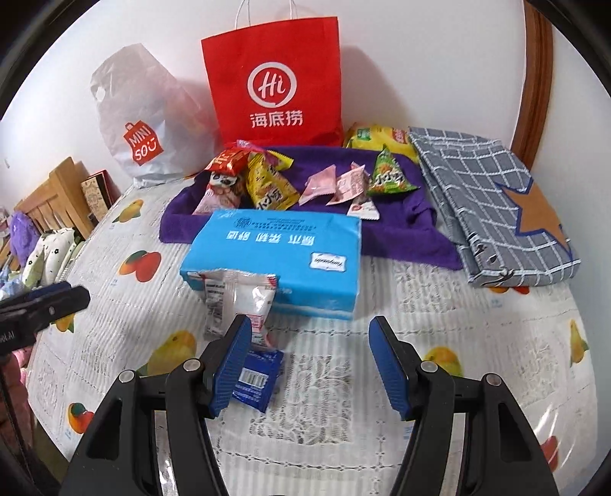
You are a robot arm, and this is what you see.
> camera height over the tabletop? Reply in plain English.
The lens's height over the tabletop is 0.195 m.
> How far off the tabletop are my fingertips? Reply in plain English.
The fingertips are 0.073 m off the tabletop.
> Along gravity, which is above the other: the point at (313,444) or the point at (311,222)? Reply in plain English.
The one that's higher is the point at (311,222).
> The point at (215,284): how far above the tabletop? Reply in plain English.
Relative to the tabletop, the height of the point at (215,284) is 0.051 m.
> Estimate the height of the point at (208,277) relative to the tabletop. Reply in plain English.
The point at (208,277) is 0.054 m above the tabletop.
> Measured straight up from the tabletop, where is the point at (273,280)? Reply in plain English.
Measured up from the tabletop, the point at (273,280) is at 0.057 m.
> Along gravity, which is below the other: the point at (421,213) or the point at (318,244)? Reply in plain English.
Of the point at (421,213) and the point at (318,244), the point at (421,213) is lower.
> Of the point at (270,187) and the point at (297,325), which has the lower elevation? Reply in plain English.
The one that's lower is the point at (297,325).
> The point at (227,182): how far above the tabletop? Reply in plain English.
The point at (227,182) is 0.055 m above the tabletop.
